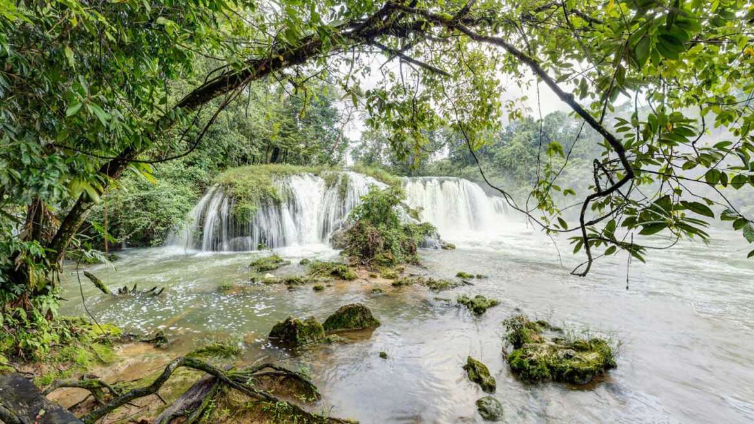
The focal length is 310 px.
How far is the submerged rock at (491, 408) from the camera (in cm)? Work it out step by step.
Endpoints: (476, 408), (503, 408)
Physical span ~ 27.1 cm
Span in pixels = 503 - 476 = 27 px
Distance from the camera = focal length * physical span / span in pixels = 310 * 27.1 / 27 = 311.1 cm
